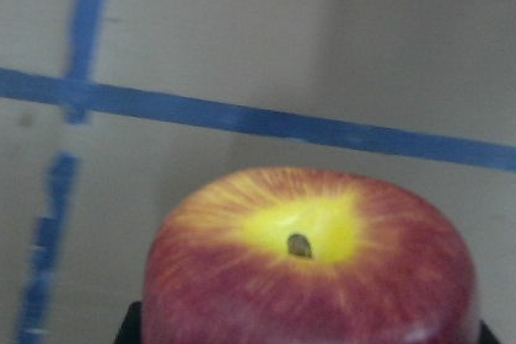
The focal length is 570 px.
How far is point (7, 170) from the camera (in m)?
0.20
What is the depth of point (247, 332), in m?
0.11
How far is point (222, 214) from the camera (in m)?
0.14
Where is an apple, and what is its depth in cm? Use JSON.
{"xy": [306, 288], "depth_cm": 11.6}
